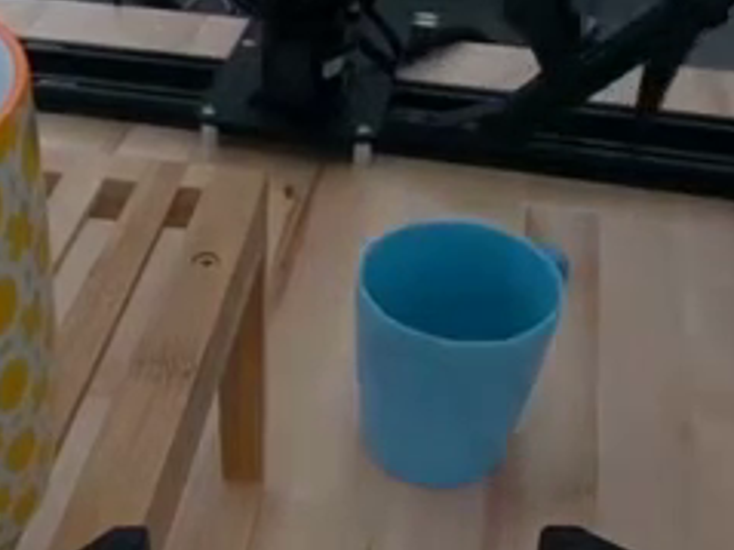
object width the blue mug	7.8 cm
